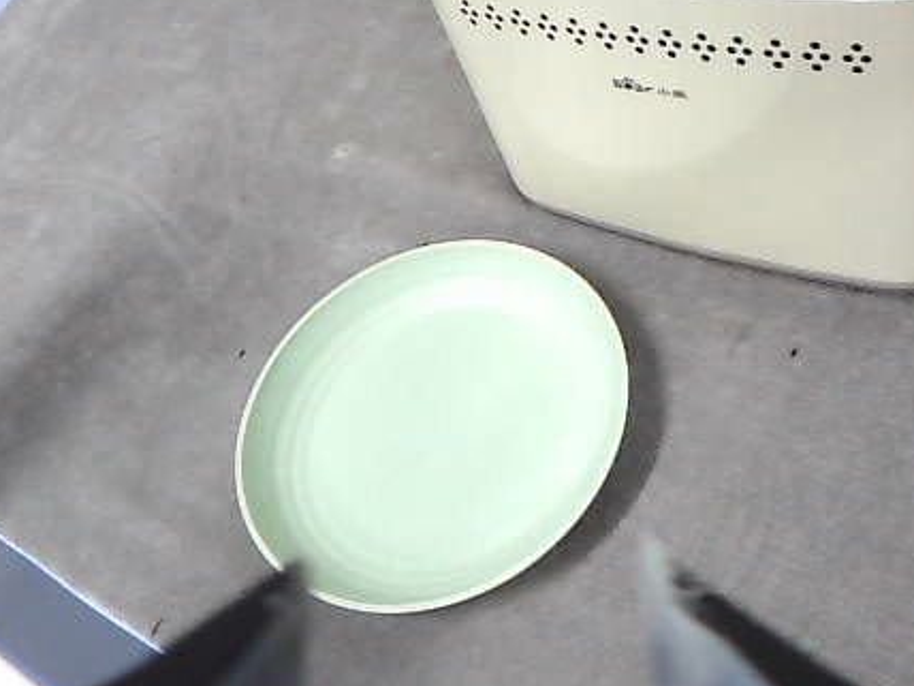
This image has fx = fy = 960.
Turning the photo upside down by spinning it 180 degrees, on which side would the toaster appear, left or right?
Left
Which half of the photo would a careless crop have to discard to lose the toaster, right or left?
Right
